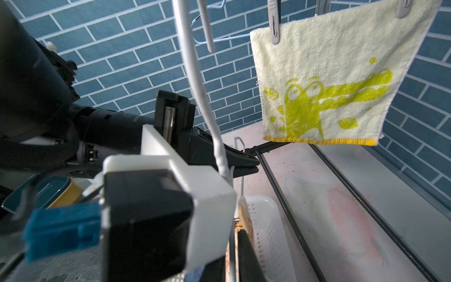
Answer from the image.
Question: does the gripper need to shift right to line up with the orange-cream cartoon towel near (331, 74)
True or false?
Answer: True.

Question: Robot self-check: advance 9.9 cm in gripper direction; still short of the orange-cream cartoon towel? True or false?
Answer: True.

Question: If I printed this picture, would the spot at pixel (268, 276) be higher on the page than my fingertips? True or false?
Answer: False.

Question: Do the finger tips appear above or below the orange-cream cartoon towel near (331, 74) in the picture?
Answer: Below.

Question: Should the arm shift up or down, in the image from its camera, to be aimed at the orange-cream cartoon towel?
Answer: Up.

